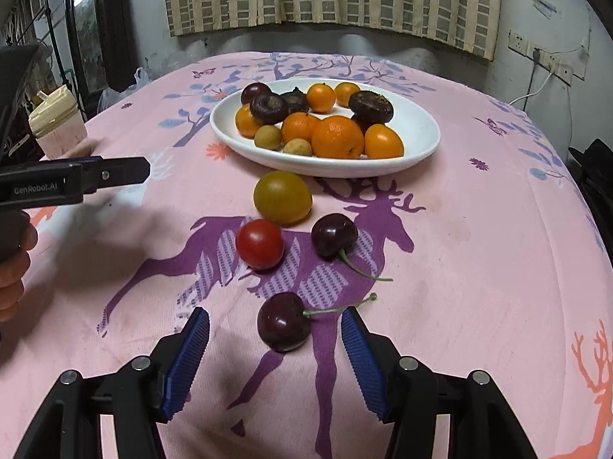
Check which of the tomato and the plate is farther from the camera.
the plate
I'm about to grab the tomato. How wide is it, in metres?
0.030 meters
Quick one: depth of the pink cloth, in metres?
0.149 meters
